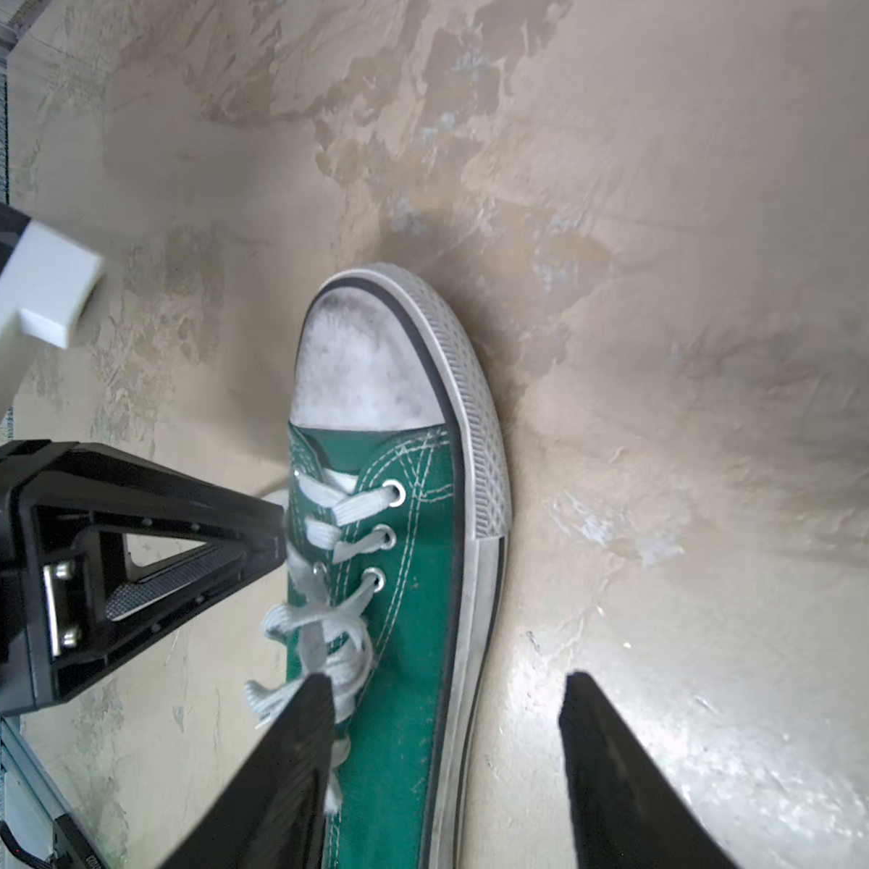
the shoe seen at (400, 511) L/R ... Left.
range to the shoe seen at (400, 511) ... 169 millimetres.
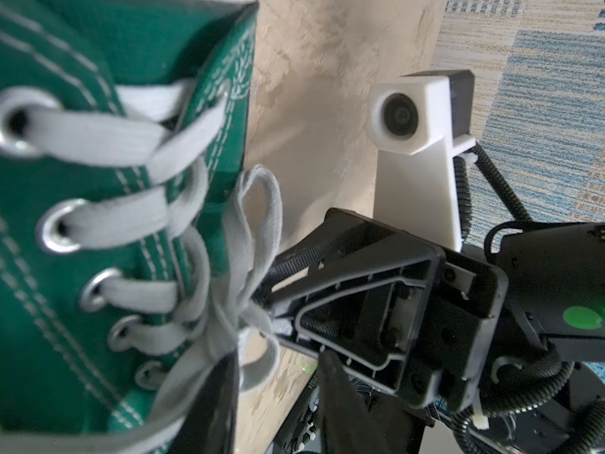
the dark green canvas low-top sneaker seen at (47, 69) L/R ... Left.
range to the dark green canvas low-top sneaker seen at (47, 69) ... 42 millimetres.
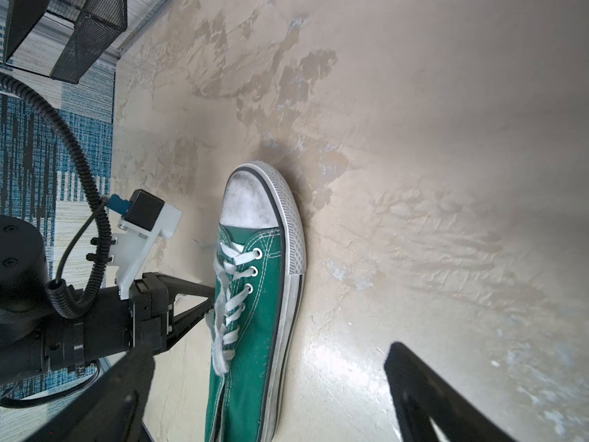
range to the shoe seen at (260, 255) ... 212 millimetres.
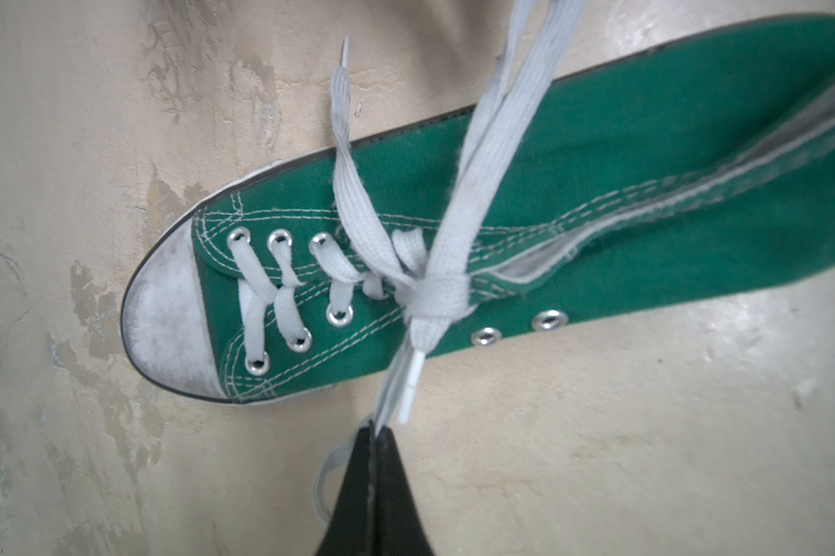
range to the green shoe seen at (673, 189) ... 75 millimetres.
